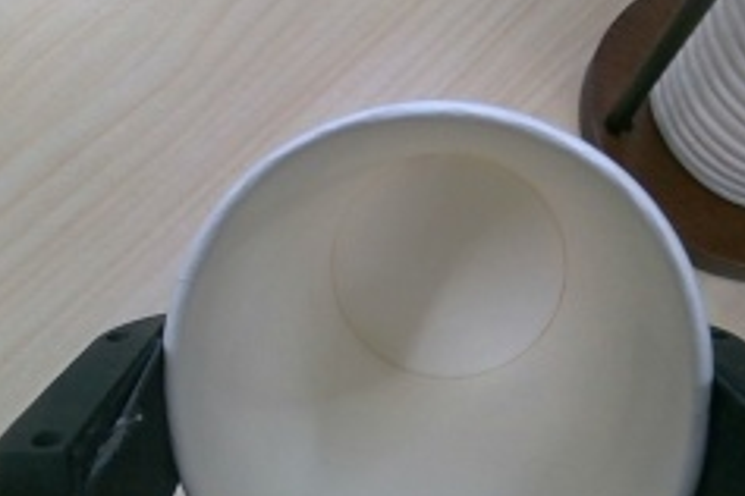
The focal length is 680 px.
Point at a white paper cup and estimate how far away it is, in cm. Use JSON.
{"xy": [438, 328], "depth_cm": 12.2}
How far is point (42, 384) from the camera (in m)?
0.20
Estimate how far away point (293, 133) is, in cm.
22.0
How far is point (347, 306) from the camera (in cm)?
12.4
